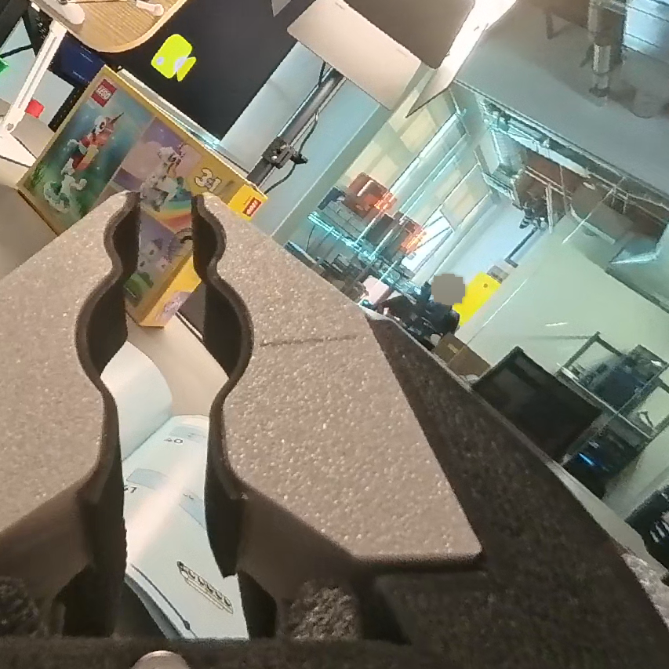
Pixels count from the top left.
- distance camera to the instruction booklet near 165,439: 34.5 centimeters.
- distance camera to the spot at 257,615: 26.9 centimeters.
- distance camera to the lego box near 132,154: 49.3 centimeters.
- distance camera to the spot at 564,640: 6.8 centimeters.
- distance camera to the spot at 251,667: 5.5 centimeters.
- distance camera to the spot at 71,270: 9.8 centimeters.
